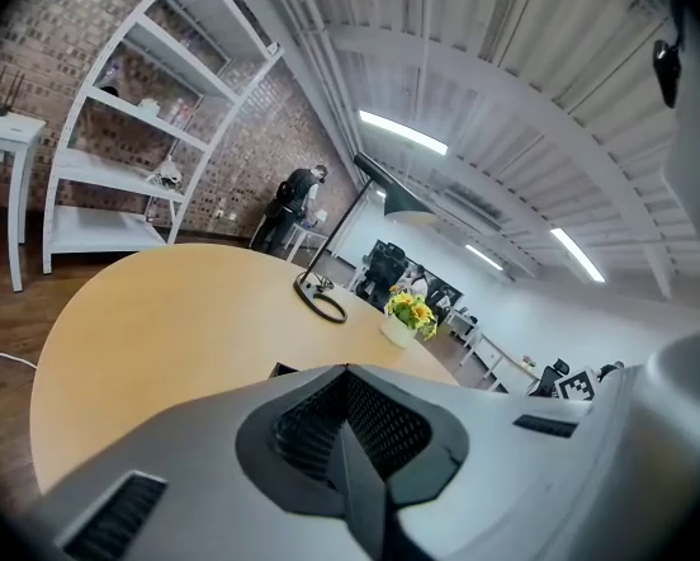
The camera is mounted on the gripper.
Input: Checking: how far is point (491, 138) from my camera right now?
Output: 66.4 in.
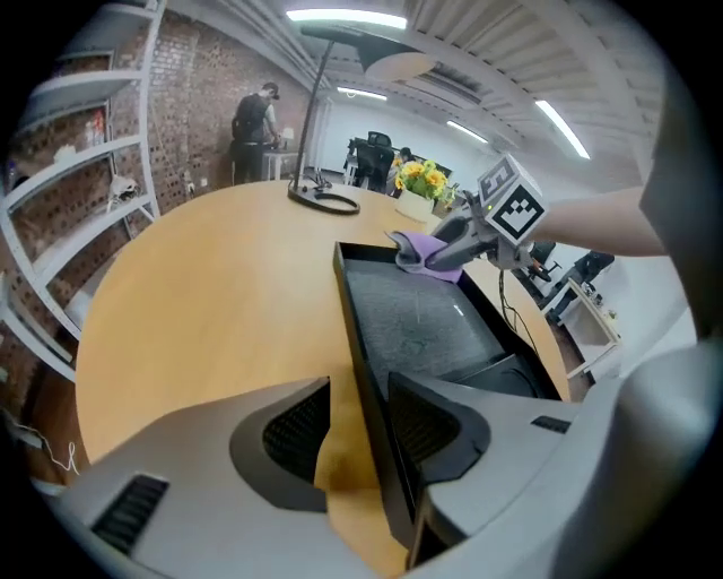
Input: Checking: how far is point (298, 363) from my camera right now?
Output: 5.5 in.
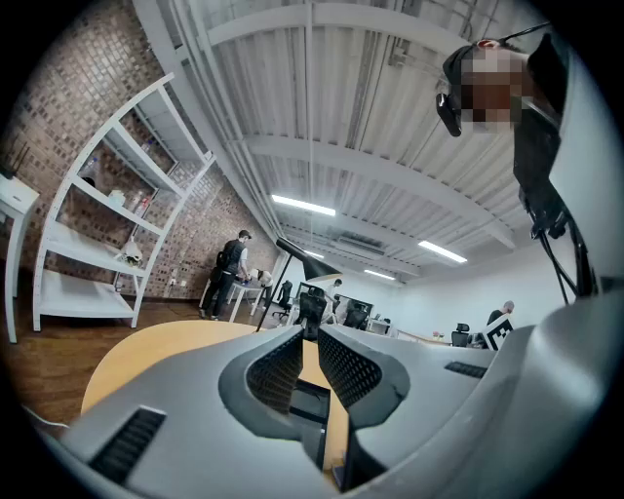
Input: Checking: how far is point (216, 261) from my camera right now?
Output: 90.3 in.
